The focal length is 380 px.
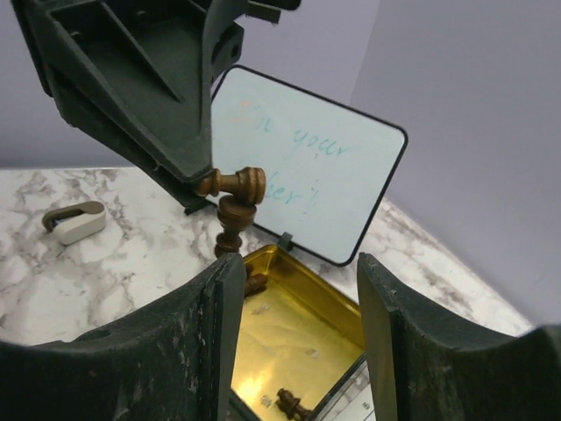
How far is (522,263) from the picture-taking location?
1.767ft

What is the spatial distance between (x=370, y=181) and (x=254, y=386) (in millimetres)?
295

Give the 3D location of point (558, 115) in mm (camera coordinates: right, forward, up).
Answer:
(372, 476, 128)

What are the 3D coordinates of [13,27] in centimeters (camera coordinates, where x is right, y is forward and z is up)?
(-34.4, 52.1, 23.7)

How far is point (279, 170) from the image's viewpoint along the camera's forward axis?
54.7cm

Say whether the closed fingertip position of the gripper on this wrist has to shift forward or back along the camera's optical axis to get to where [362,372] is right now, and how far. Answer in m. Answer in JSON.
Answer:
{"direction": "forward", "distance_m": 0.249}

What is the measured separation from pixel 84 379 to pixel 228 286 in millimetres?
69

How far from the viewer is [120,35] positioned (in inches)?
6.11

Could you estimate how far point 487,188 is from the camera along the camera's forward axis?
57.6cm

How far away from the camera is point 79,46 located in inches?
6.09

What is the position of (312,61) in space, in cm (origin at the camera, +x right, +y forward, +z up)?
(6.4, 74.2, 29.1)

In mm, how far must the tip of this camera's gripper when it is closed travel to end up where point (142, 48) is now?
110

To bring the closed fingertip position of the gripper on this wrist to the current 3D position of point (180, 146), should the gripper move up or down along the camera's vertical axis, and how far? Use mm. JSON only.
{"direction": "up", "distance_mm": 43}

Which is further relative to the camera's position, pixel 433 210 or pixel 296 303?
pixel 433 210

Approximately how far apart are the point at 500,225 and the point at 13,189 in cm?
69.9

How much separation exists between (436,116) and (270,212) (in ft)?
1.152

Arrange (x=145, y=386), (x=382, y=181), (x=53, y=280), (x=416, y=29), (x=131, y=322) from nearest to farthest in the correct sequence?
1. (x=145, y=386)
2. (x=131, y=322)
3. (x=53, y=280)
4. (x=382, y=181)
5. (x=416, y=29)

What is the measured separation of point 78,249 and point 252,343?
0.776 ft

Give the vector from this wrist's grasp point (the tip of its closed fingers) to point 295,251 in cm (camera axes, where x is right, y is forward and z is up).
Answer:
(1.6, 40.1, -3.9)

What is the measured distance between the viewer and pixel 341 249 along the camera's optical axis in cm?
50.7

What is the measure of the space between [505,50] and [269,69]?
15.49 inches

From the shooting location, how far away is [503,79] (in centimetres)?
53.7

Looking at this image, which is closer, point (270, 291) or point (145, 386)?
point (145, 386)

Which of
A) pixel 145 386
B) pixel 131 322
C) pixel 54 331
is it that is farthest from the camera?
pixel 54 331

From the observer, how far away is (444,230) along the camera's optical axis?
656 mm

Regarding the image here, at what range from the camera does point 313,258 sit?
0.545 m

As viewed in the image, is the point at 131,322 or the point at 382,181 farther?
the point at 382,181
